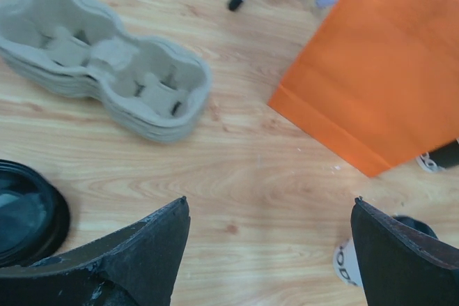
the cup tray at (104, 70) camera distance (centimeters): 31
the cup tray at (104, 70) lateral side: left
